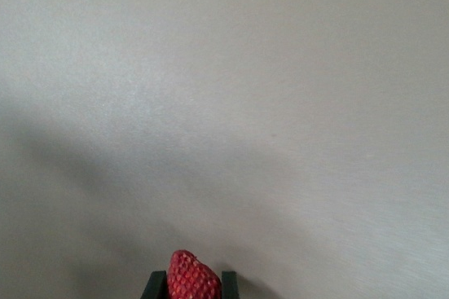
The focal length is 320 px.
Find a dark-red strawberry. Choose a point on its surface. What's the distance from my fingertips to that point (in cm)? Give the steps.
Where the fingertips would meet: pixel (194, 288), depth ≈ 16.4 cm
Dark-red strawberry: pixel (193, 294), depth ≈ 13.5 cm
Forward = object depth - fingertip depth = 13.5 - 16.4 = -2.9 cm
Right of the fingertips ≈ 0.2 cm
Down from the fingertips ≈ -0.8 cm
Distance = √(forward² + right² + down²) = √((-2.9)² + 0.2² + (-0.8)²) = 3.0 cm
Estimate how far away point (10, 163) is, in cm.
21.8
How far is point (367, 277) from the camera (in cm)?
16.4
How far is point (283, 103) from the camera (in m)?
0.18
